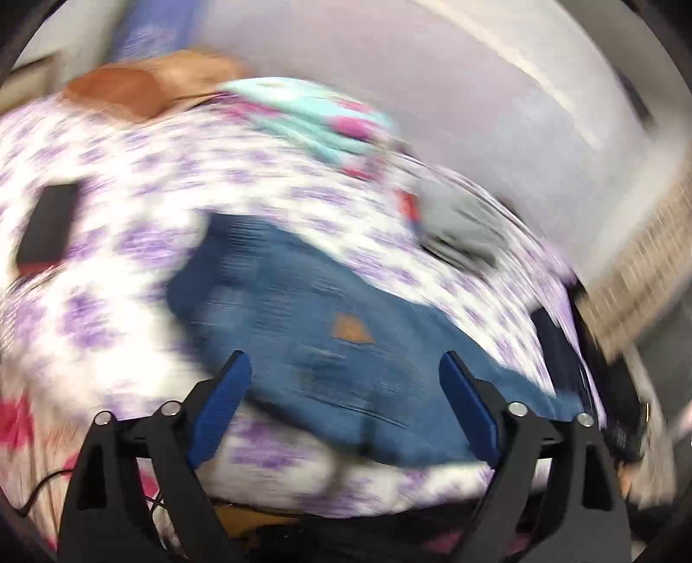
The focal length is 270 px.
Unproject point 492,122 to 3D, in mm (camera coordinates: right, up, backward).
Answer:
(538, 585, -720)

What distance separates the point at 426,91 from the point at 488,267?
656mm

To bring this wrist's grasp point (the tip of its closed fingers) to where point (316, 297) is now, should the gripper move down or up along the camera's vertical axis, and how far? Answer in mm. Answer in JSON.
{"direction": "up", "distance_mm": 25}

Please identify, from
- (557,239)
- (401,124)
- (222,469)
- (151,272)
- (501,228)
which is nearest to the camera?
(222,469)

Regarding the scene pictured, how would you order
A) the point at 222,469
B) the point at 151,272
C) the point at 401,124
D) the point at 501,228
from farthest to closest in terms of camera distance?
the point at 401,124 > the point at 501,228 > the point at 151,272 > the point at 222,469

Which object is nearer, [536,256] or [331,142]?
[331,142]

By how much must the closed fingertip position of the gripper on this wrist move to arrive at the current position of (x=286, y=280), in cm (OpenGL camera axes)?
(-4.1, 3.7, -5.9)

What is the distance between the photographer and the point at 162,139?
29.7 centimetres

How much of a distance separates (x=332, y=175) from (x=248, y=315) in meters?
0.401

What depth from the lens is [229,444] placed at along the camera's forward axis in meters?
0.136

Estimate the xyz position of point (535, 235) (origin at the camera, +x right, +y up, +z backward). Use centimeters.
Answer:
(78.9, 20.0, -87.9)

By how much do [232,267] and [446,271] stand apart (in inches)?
16.25

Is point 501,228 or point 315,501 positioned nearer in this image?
point 315,501

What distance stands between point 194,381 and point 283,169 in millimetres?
368

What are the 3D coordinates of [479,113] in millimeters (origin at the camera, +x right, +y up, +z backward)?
(486, 609, -716)

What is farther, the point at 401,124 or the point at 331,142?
the point at 401,124

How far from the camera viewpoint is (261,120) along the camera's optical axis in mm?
487

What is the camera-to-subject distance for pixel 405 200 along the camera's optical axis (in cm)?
58.9

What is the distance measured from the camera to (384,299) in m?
0.254

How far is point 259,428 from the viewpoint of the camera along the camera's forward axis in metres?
0.150

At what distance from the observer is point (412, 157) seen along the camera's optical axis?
0.872 metres

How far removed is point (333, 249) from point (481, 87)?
886mm

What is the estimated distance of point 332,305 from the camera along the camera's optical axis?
0.658 feet

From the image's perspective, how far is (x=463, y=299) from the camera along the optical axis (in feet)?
1.450

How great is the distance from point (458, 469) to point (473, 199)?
1.763 ft

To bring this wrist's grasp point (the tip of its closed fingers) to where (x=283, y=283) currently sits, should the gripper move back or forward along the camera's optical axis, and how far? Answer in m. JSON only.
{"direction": "forward", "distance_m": 0.056}

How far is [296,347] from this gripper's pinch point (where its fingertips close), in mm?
47
